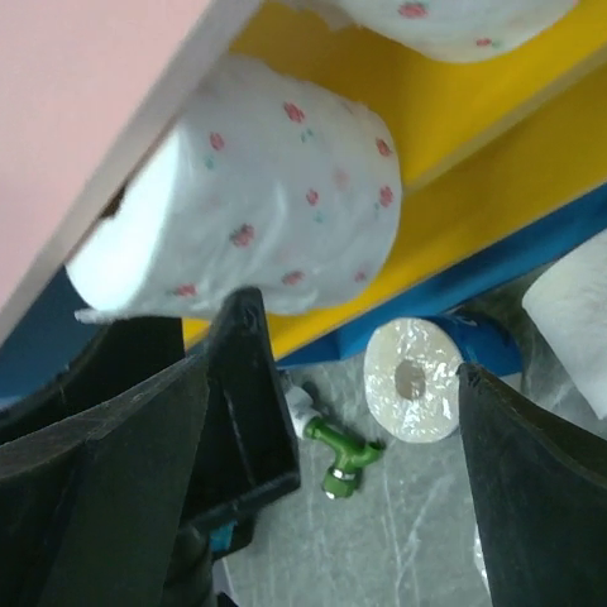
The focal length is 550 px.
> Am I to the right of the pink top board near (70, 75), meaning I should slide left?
yes
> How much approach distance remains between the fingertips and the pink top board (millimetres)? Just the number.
104
